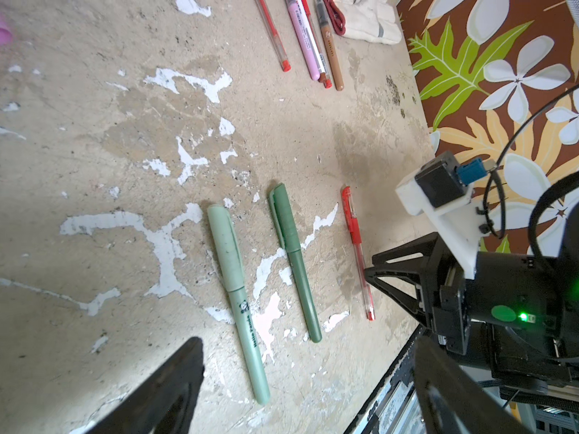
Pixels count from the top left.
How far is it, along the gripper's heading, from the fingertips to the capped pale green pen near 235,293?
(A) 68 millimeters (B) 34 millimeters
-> (A) 68 millimeters
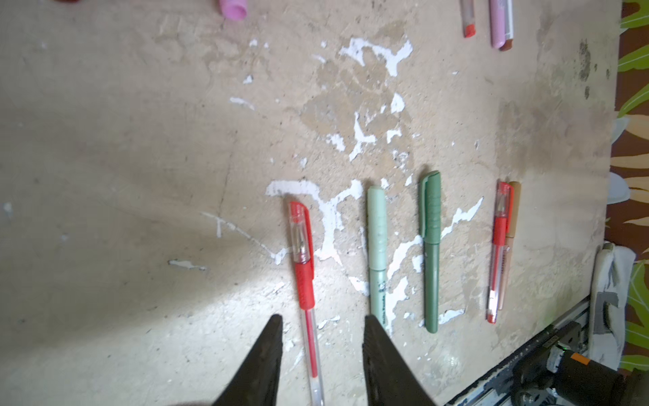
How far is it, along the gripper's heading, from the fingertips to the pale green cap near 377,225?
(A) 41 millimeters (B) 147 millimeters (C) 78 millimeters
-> (C) 78 millimeters
